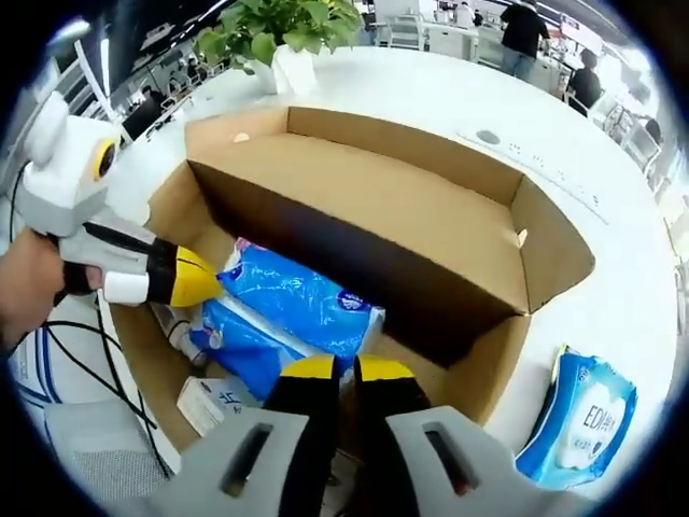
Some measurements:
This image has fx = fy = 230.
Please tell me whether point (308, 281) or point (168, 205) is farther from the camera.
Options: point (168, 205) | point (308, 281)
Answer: point (168, 205)
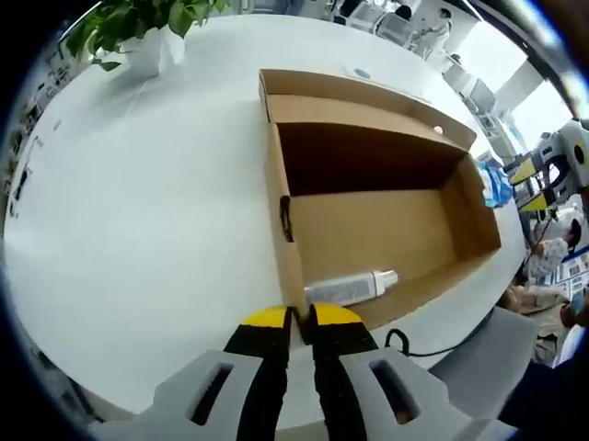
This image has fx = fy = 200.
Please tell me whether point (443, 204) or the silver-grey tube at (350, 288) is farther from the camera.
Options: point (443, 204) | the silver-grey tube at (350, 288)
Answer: point (443, 204)
